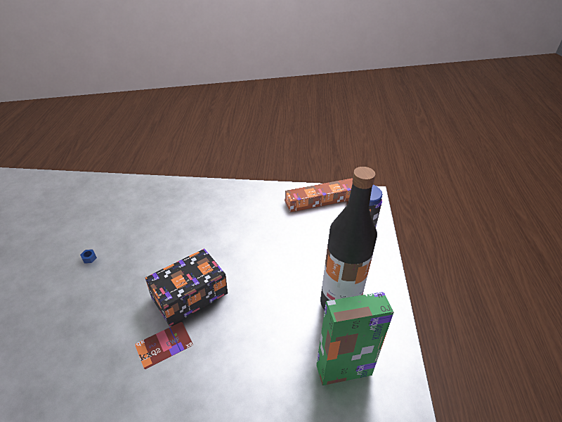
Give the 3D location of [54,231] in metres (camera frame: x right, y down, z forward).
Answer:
(-0.500, 0.046, 0.899)

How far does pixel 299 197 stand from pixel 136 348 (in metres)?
0.47

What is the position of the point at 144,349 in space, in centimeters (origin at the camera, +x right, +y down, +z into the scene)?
(-23.2, 23.6, 69.2)

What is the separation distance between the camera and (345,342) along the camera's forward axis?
1.888ft

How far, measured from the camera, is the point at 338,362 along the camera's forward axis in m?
0.61

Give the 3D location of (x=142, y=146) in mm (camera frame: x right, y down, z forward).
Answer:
(-878, -409, 2591)

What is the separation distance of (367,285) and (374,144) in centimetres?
199.0

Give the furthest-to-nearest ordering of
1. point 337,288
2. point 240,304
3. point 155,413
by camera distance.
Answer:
point 240,304
point 337,288
point 155,413

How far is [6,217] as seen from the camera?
93.0 centimetres

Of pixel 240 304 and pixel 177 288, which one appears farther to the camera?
pixel 240 304

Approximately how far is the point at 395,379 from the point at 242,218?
468 millimetres

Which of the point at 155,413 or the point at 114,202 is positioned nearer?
the point at 155,413

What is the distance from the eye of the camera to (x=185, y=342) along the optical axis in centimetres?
70.4

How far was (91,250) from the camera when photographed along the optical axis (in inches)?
33.11

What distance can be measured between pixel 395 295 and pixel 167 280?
0.43 metres

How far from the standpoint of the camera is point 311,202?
0.96m

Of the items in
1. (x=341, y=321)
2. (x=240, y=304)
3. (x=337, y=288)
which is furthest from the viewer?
(x=240, y=304)

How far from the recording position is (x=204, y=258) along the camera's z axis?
770 mm

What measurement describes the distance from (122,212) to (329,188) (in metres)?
0.49

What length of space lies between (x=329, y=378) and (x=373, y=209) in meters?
0.35

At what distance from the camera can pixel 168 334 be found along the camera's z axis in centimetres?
71.5

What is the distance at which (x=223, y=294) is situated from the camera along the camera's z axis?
77.4 cm

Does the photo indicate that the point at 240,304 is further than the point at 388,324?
Yes
